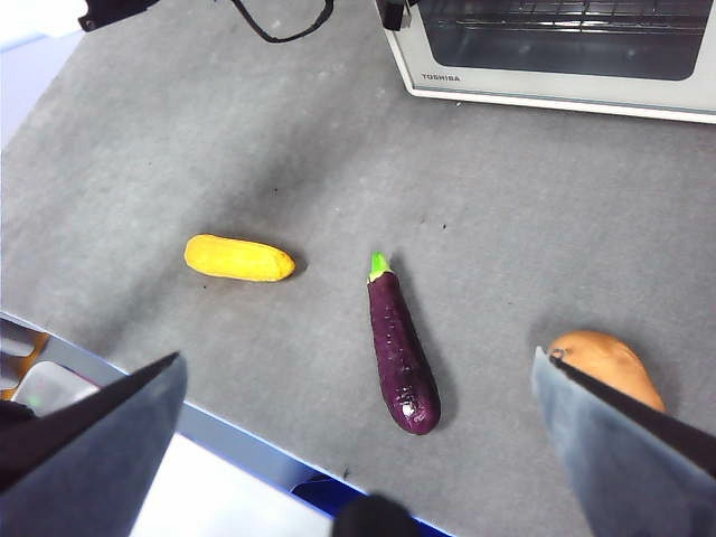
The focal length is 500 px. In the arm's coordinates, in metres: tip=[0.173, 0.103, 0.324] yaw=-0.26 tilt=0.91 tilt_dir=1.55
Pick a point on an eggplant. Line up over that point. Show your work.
Eggplant: pixel (408, 386)
Spot straight below the gripper: (478, 485)
Offset right in the picture ≈ -0.044 m
Offset up in the picture ≈ 0.070 m
Picture right, in the arm's axes = (cos(yaw), sin(yaw)) = (cos(-0.26), sin(-0.26)) = (0.966, -0.257)
Picture up, in the arm's axes = (-sin(yaw), cos(yaw)) = (0.257, 0.966)
Move = offset right * picture right + offset up * picture up = -0.044 * (0.966, -0.257) + 0.070 * (0.257, 0.966) = (-0.025, 0.079) m
Goal = tip + move = (0.173, 0.103) + (-0.025, 0.079) = (0.148, 0.182) m
Distance to move = sqrt((-0.025)^2 + 0.079^2) = 0.083 m
Lined up before moving (within 0.02 m)? 0.083 >= 0.02, so no
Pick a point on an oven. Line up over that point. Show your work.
Oven: pixel (638, 56)
Spot straight below the gripper: (478, 485)
Offset right in the picture ≈ 0.165 m
Offset up in the picture ≈ 0.301 m
Picture right, in the arm's axes = (cos(yaw), sin(yaw)) = (cos(-0.26), sin(-0.26)) = (0.966, -0.257)
Picture up, in the arm's axes = (-sin(yaw), cos(yaw)) = (0.257, 0.966)
Move = offset right * picture right + offset up * picture up = 0.165 * (0.966, -0.257) + 0.301 * (0.257, 0.966) = (0.237, 0.248) m
Goal = tip + move = (0.173, 0.103) + (0.237, 0.248) = (0.410, 0.351) m
Distance to move = sqrt(0.237^2 + 0.248^2) = 0.343 m
Lined up before moving (within 0.02 m)? 0.343 >= 0.02, so no
